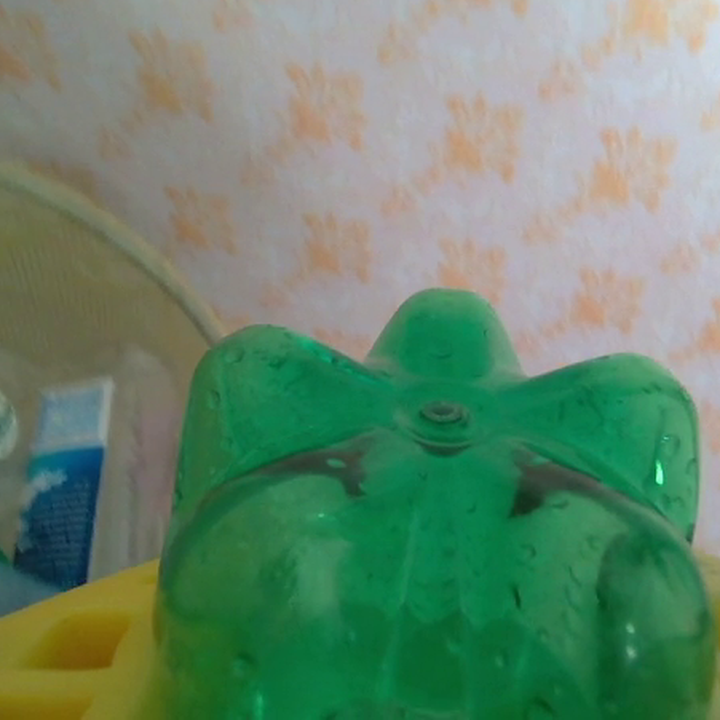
**Question:** What's the distance from my viewpoint to the green bottle at (422, 532) (centimeters)? Round it.
**Answer:** 6

**Question:** The blue label at (58, 524) is how far from the green bottle at (422, 532) (centimeters)? Round it.
**Answer:** 24

**Question:** Let me know the length of the blue label at (58, 524). (in centimeters) Round it.
**Answer:** 5

